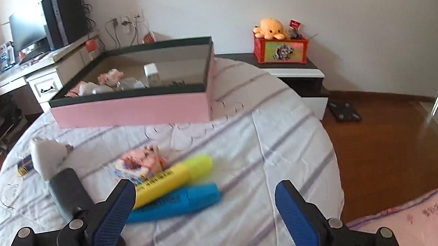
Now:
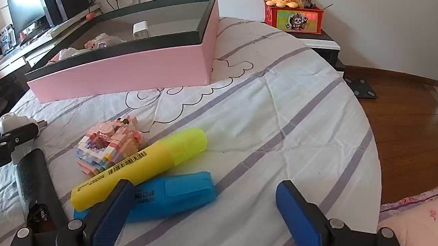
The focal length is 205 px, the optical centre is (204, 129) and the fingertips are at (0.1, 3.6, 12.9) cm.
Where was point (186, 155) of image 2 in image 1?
[199, 173]
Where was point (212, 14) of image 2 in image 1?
[210, 61]
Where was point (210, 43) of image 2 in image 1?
[210, 88]
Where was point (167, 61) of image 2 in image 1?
[178, 104]
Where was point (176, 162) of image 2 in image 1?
[193, 177]
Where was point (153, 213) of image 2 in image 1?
[179, 211]
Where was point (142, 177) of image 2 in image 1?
[170, 187]
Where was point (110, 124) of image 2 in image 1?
[141, 151]
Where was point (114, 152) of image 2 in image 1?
[148, 171]
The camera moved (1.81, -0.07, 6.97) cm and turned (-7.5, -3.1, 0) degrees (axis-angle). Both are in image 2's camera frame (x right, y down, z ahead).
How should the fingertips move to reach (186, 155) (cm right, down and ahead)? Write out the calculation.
Same point in image 1: (199, 173)
Lens distortion: small
With the camera's turn undone = (199, 173) rotated by (7.5, 3.1, 0) degrees = (210, 146)
Parallax in x = 210 - 186 = 24 px
Pixels from centre = 210 - 204 = 6 px
Depth = (focal length × move right - pixels from centre × move ahead) / parallax = (205 × 1.81 - 6 × 6.97) / 24 = (371.05 - 41.82) / 24 = 329.23 / 24 = 13.7 cm
Right of the camera = (x - centre x) × depth / focal length = (186 - 204) × 13.7 / 205 = -1.2 cm
Down from the camera = (y - centre y) × depth / focal length = (155 - 129) × 13.7 / 205 = 1.7 cm
Offset = (right, down, depth) - fingertips = (-1.2, 1.7, 13.7) - (0.1, 3.6, 12.9) = (-1.3, -1.9, 0.8) cm
Would closing now pinch that exact spot? maybe
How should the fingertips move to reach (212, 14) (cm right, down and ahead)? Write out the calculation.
Same point in image 1: (210, 61)
Lens distortion: too large to triangulate
Depth by eye ≈ 25.0 cm
Right of the camera ≈ 1.1 cm
Down from the camera ≈ -15.9 cm
Offset = (right, down, depth) - fingertips = (1.1, -15.9, 25.0) - (0.1, 3.6, 12.9) = (1.0, -19.5, 12.1) cm
Would closing now pinch that exact spot? no
